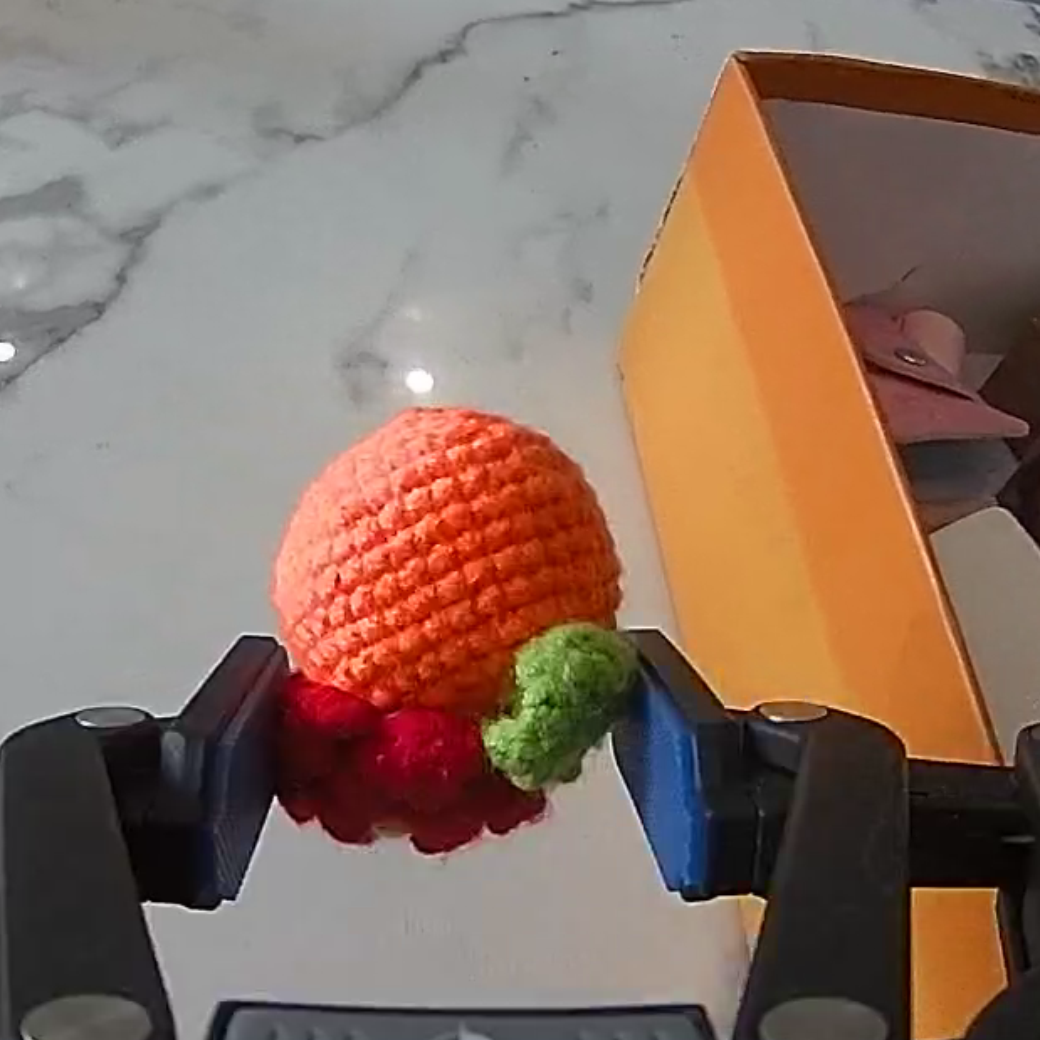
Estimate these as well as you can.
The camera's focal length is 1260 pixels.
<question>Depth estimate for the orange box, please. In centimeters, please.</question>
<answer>around 35.3 centimetres</answer>
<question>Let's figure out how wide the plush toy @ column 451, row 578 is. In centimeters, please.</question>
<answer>around 3.6 centimetres</answer>
